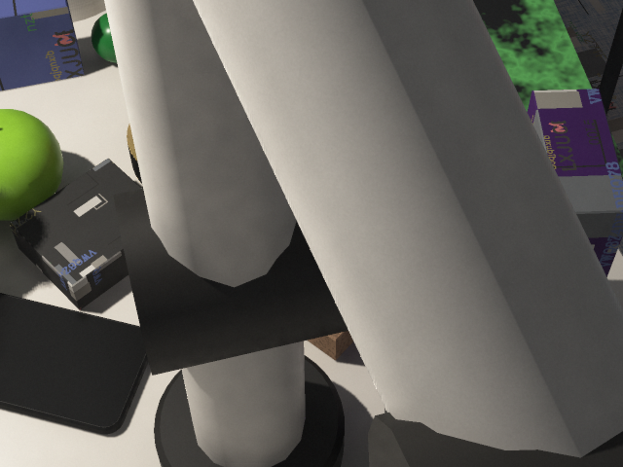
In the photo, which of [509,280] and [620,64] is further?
[620,64]

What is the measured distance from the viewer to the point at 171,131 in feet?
1.318

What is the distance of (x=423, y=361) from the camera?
0.856ft

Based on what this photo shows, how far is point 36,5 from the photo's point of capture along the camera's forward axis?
2.641 ft

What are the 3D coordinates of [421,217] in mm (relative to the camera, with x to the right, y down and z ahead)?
(26, -4, 256)

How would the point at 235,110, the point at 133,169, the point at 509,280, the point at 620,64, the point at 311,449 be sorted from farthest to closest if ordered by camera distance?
the point at 620,64 → the point at 133,169 → the point at 311,449 → the point at 235,110 → the point at 509,280

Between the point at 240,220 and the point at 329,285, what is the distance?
160 millimetres

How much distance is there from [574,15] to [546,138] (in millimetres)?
1796

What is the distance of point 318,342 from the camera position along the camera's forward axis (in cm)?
70.9

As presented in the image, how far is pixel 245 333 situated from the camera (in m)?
0.487

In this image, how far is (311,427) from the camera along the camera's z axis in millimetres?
645

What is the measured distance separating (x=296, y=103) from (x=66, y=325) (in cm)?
48.9

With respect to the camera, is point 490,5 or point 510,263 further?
point 490,5

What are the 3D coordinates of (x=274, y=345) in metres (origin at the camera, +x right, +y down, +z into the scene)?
(-0.017, 0.052, 0.507)

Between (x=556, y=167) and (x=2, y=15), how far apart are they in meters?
0.441

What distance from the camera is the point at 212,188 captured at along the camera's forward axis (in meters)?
0.424

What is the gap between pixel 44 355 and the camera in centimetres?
70.5
